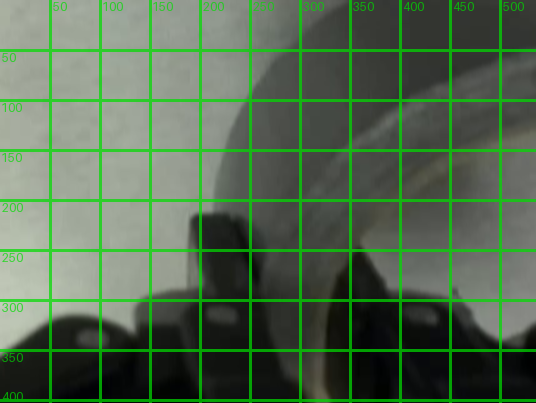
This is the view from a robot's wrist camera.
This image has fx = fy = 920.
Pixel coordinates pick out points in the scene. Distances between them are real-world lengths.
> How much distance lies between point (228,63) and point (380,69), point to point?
about 3 in
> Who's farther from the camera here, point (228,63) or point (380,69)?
point (228,63)
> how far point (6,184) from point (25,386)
about 5 in
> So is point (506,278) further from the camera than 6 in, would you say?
yes
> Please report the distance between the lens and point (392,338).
about 5 in
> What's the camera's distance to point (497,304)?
about 10 in
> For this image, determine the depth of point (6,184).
about 9 in
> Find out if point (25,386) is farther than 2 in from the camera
yes
